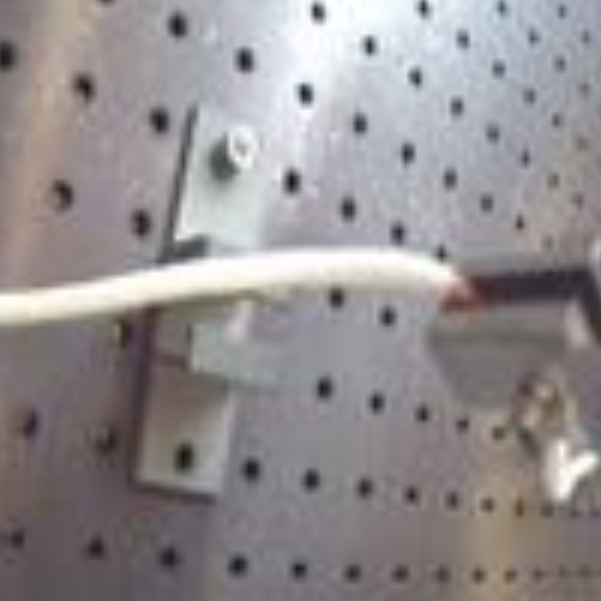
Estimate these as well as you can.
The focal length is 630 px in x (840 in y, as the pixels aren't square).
[request] Which is closer to the camera if you compare the fixture at 207,345 and the point at 315,51?
[reply] the fixture at 207,345
[request] Which is at a greater distance from the camera, the point at 39,27 or the point at 363,531?
[reply] the point at 363,531
[request] Looking at this photo, what's the depth of the point at 123,87, in centimeters? Roughly is fine.
[reply] approx. 18 centimetres
